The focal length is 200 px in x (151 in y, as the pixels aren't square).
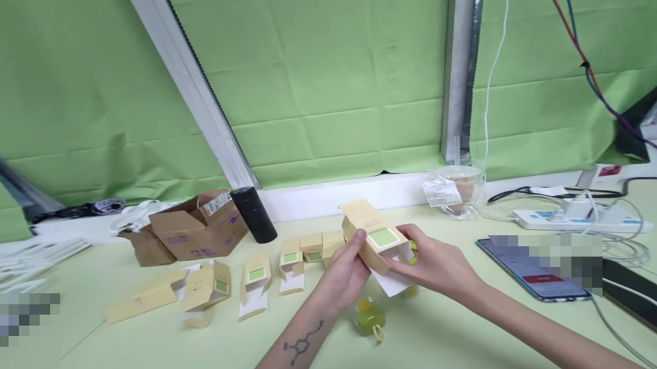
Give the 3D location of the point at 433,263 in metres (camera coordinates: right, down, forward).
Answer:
(0.125, 0.124, 0.227)

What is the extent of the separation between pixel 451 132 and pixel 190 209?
90.3 cm

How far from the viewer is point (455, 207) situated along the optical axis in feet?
1.82

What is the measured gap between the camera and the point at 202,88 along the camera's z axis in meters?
0.57

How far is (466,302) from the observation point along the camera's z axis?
0.676 ft

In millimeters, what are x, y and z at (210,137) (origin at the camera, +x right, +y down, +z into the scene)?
(-369, -196, 633)

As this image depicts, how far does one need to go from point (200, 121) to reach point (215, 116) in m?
0.05

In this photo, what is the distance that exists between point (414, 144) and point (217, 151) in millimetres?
670

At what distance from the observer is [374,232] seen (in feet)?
0.88

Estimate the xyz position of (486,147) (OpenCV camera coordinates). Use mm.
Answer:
(479, -149, 565)

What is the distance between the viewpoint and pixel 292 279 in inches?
17.10

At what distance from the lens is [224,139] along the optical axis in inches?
25.06

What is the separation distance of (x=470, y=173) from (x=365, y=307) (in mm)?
470

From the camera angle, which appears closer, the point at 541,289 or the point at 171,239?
the point at 541,289

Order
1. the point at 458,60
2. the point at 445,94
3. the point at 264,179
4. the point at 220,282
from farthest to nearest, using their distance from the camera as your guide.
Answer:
1. the point at 264,179
2. the point at 445,94
3. the point at 458,60
4. the point at 220,282

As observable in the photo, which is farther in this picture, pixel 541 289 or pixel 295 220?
pixel 295 220

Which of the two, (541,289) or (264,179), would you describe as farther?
(264,179)

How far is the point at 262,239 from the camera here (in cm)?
60.6

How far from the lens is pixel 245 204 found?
53.8cm

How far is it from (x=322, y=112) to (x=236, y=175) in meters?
0.41

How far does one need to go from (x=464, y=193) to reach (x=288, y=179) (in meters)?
0.59

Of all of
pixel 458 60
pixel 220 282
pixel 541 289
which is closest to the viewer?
pixel 541 289

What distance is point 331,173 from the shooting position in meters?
0.76
